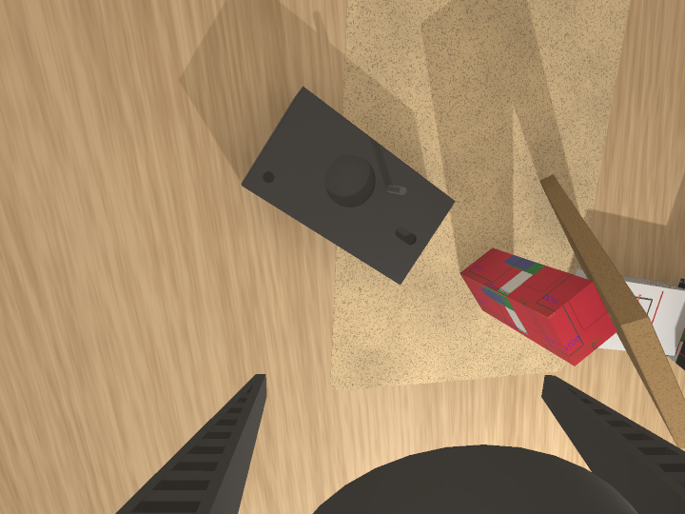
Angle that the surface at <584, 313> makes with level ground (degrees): 0
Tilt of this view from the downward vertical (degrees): 19
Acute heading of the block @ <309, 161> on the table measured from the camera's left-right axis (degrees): 34
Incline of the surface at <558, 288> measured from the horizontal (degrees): 90
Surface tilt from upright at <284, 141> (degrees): 90
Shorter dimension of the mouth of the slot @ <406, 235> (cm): 1
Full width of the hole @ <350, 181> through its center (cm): 4
